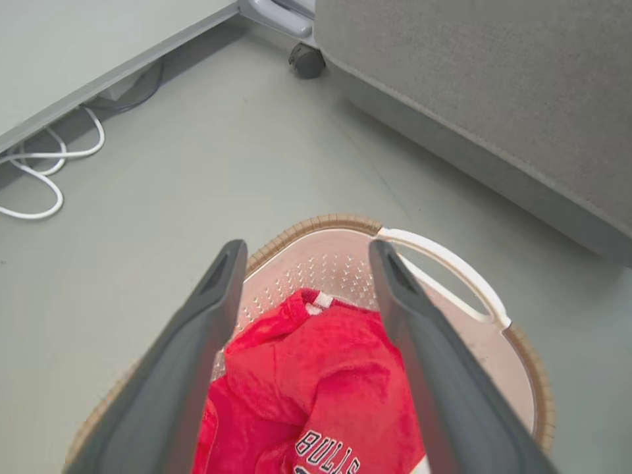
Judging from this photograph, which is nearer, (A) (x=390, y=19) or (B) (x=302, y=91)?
(A) (x=390, y=19)

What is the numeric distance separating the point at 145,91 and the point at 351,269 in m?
0.515

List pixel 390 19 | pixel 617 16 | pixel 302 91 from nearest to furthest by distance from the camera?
pixel 617 16 → pixel 390 19 → pixel 302 91

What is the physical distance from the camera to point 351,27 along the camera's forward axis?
0.372 metres

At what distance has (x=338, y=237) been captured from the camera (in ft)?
0.923

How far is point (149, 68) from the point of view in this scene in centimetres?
58.3

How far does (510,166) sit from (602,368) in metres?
0.253

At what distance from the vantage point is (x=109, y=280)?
0.416 m

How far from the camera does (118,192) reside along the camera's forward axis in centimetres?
47.7

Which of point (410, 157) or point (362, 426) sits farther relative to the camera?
point (410, 157)

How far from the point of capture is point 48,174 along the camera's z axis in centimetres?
48.5

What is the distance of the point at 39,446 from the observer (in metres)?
0.332

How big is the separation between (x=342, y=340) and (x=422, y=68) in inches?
11.64

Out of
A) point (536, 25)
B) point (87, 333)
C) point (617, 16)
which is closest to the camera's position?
point (617, 16)

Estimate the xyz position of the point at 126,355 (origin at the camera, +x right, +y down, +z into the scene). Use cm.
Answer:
(-21.9, 13.8, 37.5)

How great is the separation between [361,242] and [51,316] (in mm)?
395

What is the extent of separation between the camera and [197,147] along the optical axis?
518 millimetres

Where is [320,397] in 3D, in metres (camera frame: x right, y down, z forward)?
(0.004, 0.119, 0.241)

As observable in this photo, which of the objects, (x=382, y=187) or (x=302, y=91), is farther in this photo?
(x=302, y=91)

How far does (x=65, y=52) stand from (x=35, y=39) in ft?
0.126

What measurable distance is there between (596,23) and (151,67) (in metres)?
0.650

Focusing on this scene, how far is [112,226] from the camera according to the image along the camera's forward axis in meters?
0.452

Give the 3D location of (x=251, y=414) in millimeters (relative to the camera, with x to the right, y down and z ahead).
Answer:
(-54, 150, 276)
